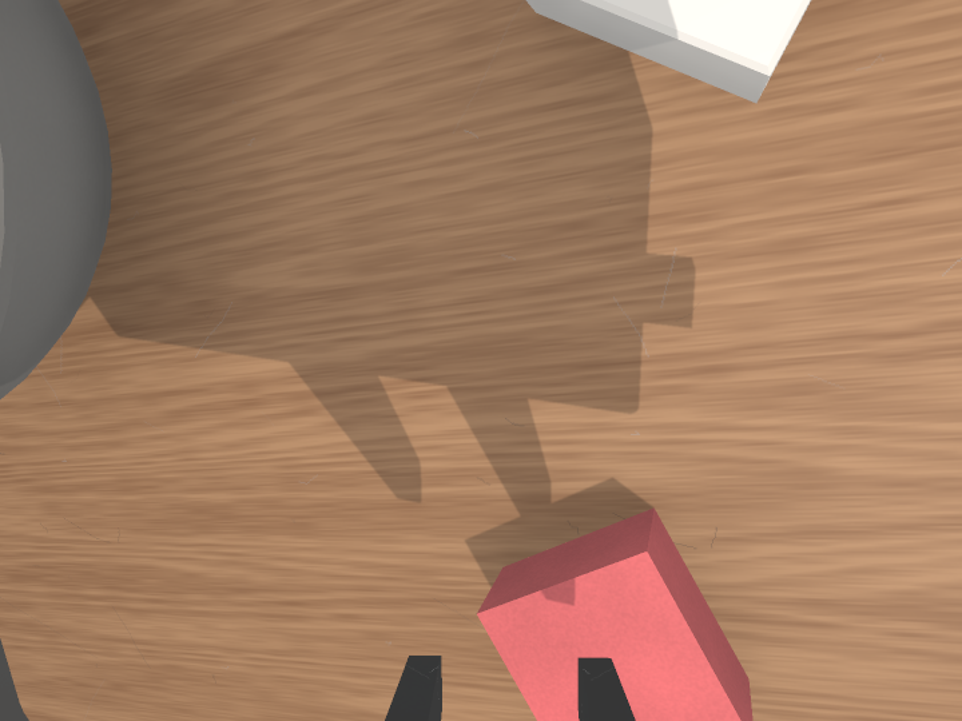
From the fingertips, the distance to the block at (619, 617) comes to 1.1 in.
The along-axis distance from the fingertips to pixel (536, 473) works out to 1.6 in.
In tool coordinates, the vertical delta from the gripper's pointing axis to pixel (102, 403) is 1.2 in up.
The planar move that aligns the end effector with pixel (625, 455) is 1.0 in to the right and 1.1 in up.
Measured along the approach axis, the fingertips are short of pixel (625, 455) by 1.4 in.
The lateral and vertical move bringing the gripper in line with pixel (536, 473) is 0.2 in to the right and 0.9 in up.
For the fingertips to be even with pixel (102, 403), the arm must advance 3.0 in.
